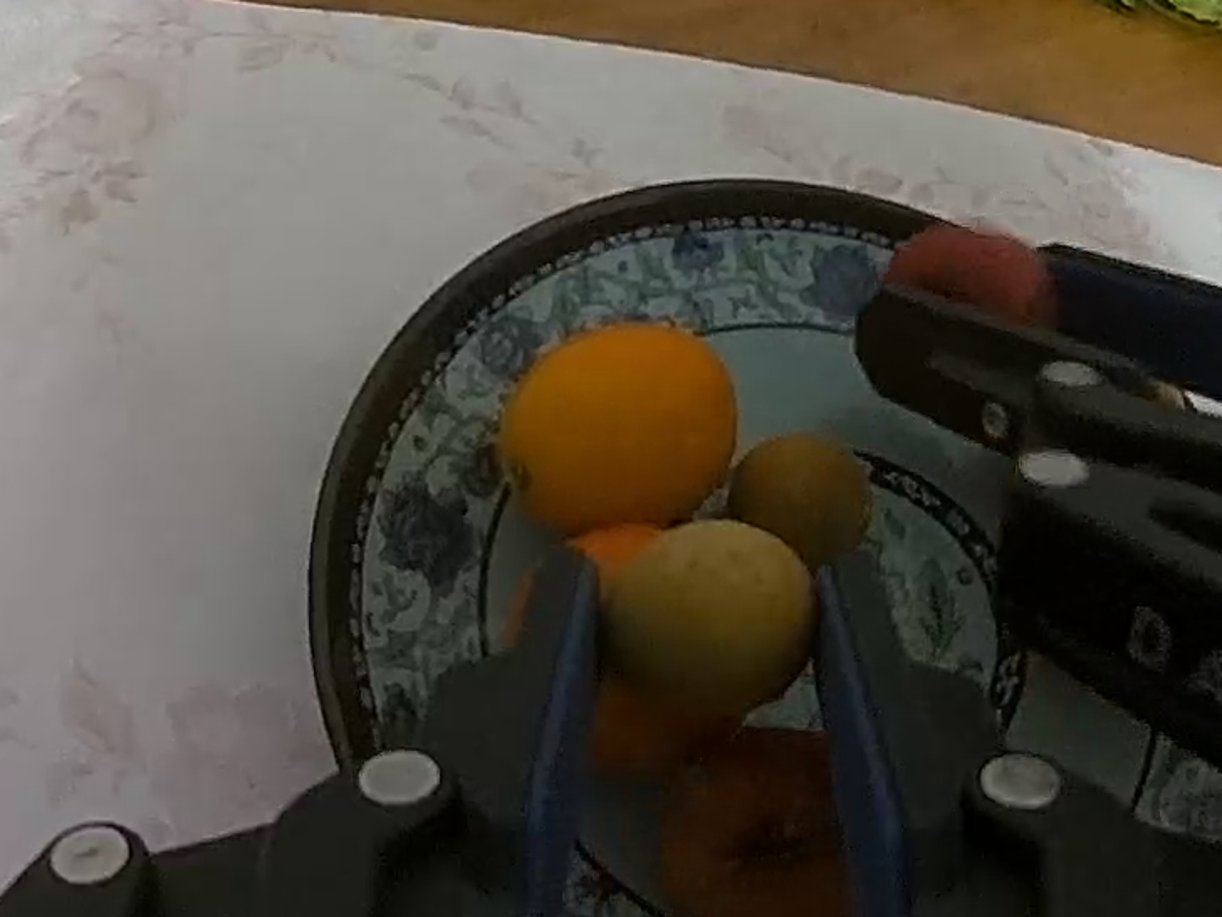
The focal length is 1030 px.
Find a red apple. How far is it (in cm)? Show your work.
Position in the image: (960, 266)
Endpoints: (902, 244), (1052, 292)
Size in pixels = √((1052 - 902)² + (292 - 244)²) = 157 px
Real size ≈ 2.7 cm
Distance = focal length · real size / size in pixels = 1030 · 2.7 / 157 = 17.7 cm
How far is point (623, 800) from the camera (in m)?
0.138
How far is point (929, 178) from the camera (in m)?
0.264
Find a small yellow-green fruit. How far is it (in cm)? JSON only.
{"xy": [709, 627], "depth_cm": 11.2}
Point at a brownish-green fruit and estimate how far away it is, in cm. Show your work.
Position in the image: (801, 501)
Endpoints: (744, 454), (865, 532)
Size in pixels = √((865 - 744)² + (532 - 454)²) = 144 px
Real size ≈ 2.3 cm
Distance = focal length · real size / size in pixels = 1030 · 2.3 / 144 = 16.5 cm
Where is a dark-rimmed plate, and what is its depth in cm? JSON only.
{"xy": [348, 518], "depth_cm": 14.3}
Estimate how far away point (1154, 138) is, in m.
0.316
